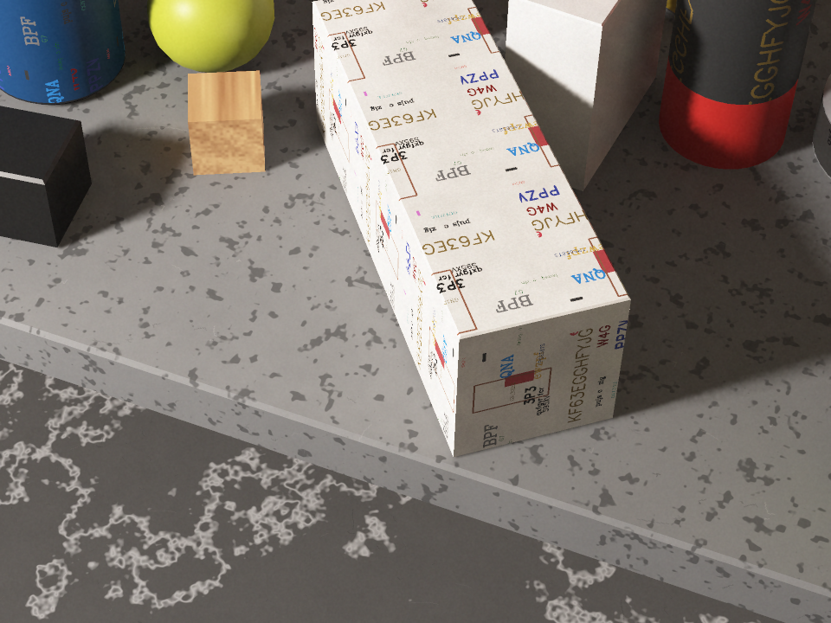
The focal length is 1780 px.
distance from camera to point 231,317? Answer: 76.0 cm.
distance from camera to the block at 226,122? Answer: 79.5 cm.
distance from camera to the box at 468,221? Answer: 69.7 cm.
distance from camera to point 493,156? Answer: 72.1 cm.
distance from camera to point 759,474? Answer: 70.9 cm.
